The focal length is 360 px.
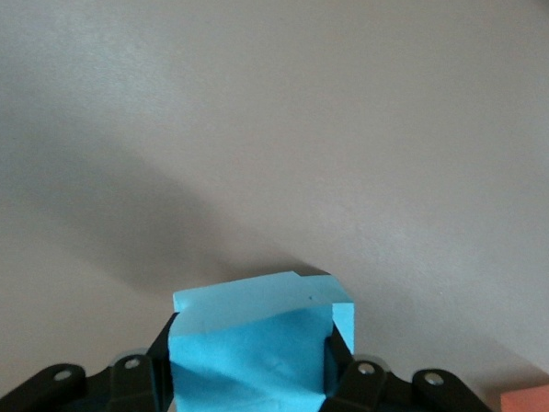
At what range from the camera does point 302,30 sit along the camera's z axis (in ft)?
0.881

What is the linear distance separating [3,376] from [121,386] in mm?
252

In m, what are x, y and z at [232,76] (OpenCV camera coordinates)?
(-0.032, -0.097, 0.267)

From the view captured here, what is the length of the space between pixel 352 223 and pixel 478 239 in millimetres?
113

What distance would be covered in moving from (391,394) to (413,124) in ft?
0.753

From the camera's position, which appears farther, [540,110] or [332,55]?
[540,110]

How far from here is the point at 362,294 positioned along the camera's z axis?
29.6 centimetres

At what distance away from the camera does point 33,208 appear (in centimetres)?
26.2

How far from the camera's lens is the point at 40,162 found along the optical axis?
25.9cm

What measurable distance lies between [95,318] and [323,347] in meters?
0.217

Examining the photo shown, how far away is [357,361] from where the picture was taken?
0.115 meters

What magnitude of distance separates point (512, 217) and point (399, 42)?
0.578ft

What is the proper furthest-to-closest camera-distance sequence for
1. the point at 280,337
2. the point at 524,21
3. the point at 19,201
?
1. the point at 524,21
2. the point at 19,201
3. the point at 280,337

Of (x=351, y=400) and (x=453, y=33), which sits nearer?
(x=351, y=400)

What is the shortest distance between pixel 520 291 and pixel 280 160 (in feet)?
0.793

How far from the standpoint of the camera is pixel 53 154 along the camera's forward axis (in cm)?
26.0

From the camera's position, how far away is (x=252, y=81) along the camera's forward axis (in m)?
0.269

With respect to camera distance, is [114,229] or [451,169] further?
[451,169]

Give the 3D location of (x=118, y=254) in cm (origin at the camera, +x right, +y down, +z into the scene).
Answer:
(-12.0, 3.7, 27.2)

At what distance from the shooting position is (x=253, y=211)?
0.917 feet

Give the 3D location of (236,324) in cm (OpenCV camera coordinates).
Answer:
(-1.3, 4.1, 12.4)

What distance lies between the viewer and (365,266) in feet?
0.964

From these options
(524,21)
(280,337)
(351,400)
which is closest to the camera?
(351,400)
